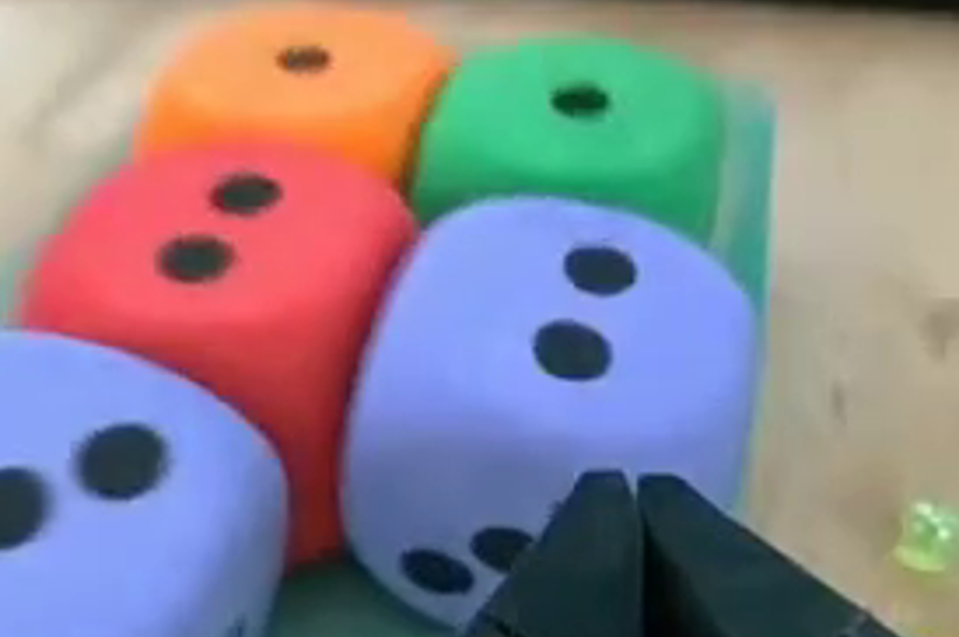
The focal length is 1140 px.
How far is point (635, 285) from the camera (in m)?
0.25
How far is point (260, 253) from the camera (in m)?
0.26
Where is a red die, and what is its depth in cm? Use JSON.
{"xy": [218, 264], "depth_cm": 25.8}
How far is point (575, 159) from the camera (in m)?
0.29
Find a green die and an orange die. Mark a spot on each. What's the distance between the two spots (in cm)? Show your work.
Green die: pixel (575, 117), depth ≈ 30.9 cm
Orange die: pixel (313, 75), depth ≈ 32.3 cm
Gap across the image ≈ 7.6 cm
Depth gap = 32.3 − 30.9 = 1.4 cm
Straight-line distance = √(gap across the image² + depth gap²) = √(7.6² + 1.4²) = 7.7 cm
